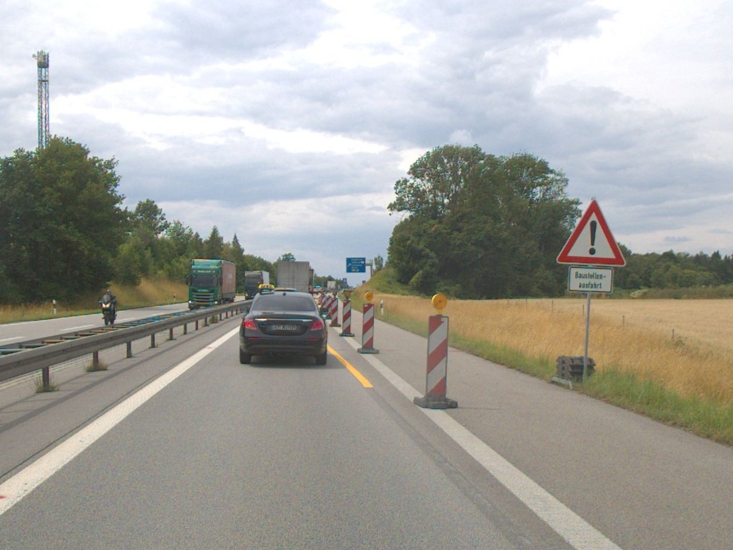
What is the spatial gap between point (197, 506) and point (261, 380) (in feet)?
31.1

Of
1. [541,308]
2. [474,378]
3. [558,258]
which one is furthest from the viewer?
[541,308]

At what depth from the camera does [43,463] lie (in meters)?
8.11

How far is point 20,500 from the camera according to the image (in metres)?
6.72

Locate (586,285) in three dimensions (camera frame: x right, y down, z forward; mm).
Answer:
(3603, 175, 15904)

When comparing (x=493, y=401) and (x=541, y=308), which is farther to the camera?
(x=541, y=308)

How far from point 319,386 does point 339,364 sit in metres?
4.42

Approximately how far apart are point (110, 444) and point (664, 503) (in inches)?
202

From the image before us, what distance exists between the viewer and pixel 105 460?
326 inches

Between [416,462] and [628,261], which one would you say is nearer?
[416,462]

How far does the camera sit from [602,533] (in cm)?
623

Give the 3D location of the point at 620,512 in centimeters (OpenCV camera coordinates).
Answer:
(181, 162, 690)

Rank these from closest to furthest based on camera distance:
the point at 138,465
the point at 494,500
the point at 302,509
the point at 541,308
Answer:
the point at 302,509
the point at 494,500
the point at 138,465
the point at 541,308

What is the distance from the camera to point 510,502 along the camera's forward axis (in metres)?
7.10

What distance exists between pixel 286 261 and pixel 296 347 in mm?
58472

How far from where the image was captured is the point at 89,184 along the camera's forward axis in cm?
7570

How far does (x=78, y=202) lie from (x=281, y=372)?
6329 cm

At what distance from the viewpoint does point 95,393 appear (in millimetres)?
14142

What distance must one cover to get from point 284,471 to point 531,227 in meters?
8.97

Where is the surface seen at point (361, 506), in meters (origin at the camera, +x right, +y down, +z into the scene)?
(-0.03, 1.57, 6.77)

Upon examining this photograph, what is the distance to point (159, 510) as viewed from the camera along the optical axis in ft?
21.5

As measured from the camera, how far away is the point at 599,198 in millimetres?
16003

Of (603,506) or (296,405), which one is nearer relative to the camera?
(603,506)
